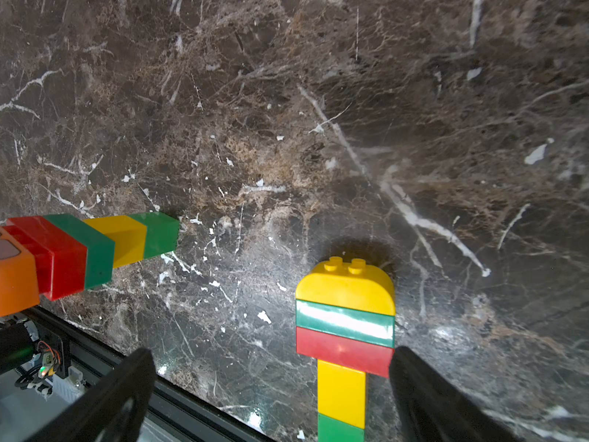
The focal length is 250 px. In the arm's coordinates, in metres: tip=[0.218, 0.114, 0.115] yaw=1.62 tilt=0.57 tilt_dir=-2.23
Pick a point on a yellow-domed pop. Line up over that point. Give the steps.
Yellow-domed pop: at (344, 329)
Going straight down, the gripper lands at: (325, 290)
Error right in the picture ≈ 0.013 m
Error up in the picture ≈ -0.023 m
Picture right, in the arm's axes = (cos(yaw), sin(yaw)) = (cos(1.62), sin(1.62)) = (-0.049, 0.999)
Picture up, in the arm's axes = (-sin(yaw), cos(yaw)) = (-0.999, -0.049)
Move = error right × picture right + error up × picture up = 0.013 × (-0.049, 0.999) + (-0.023) × (-0.999, -0.049) = (0.022, 0.014) m
New position = tip + move = (0.218, 0.114) + (0.022, 0.014) = (0.240, 0.128) m
Length of the move = √(0.022² + 0.014²) = 0.026 m
Lined up already (within 0.02 m)? 0.026 ≥ 0.02, so no
